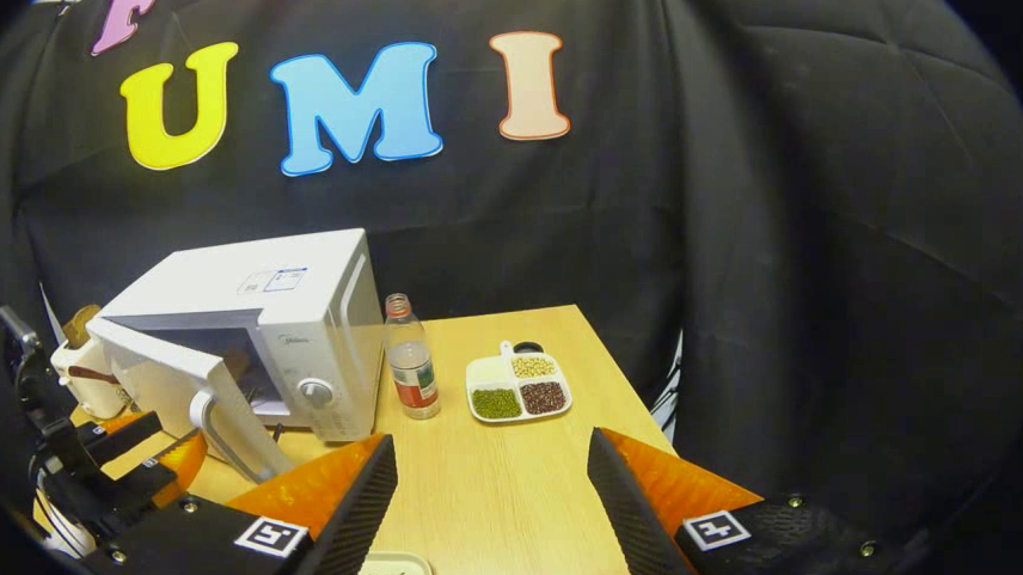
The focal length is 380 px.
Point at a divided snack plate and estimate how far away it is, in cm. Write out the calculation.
Position in the image: (488, 375)
Opposite edges: (466, 386), (562, 376)
Apparent size = √((562 − 466)² + (386 − 376)²) = 97 px
True size ≈ 16.5 cm
Depth = focal length × true size ÷ apparent size = 380 × 16.5 ÷ 97 = 64.6 cm
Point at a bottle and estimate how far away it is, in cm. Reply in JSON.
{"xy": [408, 352], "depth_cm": 49.9}
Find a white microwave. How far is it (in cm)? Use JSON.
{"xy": [264, 358], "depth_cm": 42.1}
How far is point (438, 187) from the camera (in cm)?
81.6
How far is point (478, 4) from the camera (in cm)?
65.6
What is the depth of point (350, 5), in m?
0.59
